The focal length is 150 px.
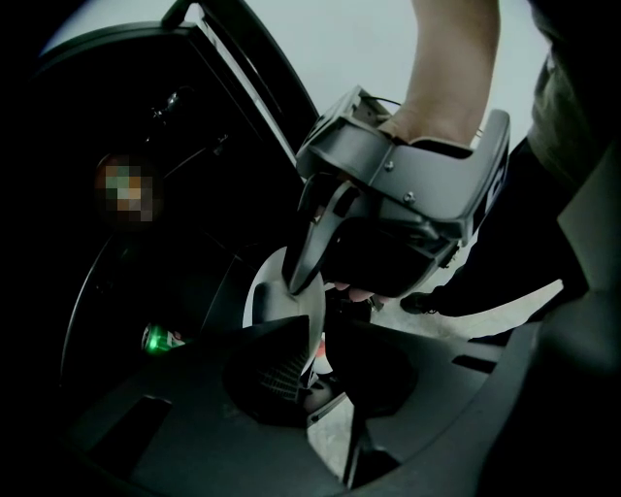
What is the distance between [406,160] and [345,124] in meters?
0.054

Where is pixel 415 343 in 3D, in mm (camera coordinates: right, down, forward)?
(36, 34, 39)

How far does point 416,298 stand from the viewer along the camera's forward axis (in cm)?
59.2

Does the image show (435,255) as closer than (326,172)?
Yes

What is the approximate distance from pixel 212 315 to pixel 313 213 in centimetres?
35.3

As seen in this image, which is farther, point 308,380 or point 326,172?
point 308,380

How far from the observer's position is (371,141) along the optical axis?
0.085 m

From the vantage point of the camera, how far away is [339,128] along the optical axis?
0.309 ft

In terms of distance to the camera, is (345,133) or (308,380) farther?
(308,380)

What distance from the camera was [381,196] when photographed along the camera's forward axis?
3.57 inches

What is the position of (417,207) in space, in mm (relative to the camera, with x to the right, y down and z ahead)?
(60, -22, 72)

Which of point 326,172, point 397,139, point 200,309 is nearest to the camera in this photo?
point 397,139

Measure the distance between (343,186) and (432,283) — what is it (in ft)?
2.786

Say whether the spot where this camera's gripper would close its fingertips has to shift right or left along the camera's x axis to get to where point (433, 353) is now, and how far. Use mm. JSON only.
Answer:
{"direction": "right", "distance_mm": 29}

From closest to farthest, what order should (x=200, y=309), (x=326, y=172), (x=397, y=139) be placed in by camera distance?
(x=397, y=139) < (x=326, y=172) < (x=200, y=309)

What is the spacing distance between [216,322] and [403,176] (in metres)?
0.423

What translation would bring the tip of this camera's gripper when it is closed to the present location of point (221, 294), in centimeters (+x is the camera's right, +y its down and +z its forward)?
(-23.8, 6.9, 21.7)

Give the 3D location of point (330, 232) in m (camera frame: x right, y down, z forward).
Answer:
(0.014, -0.011, 0.114)

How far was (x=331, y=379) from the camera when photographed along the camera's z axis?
0.397 meters

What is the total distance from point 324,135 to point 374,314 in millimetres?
787

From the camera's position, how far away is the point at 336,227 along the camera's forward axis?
113 millimetres

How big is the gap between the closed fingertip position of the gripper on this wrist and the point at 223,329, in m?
0.329

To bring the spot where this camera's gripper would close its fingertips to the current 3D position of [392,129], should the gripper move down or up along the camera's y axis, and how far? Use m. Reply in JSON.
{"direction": "up", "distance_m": 0.140}

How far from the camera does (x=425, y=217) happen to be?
0.071m

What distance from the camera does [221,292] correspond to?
0.329 metres

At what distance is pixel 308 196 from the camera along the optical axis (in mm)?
122

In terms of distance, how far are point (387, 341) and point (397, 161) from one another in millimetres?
100
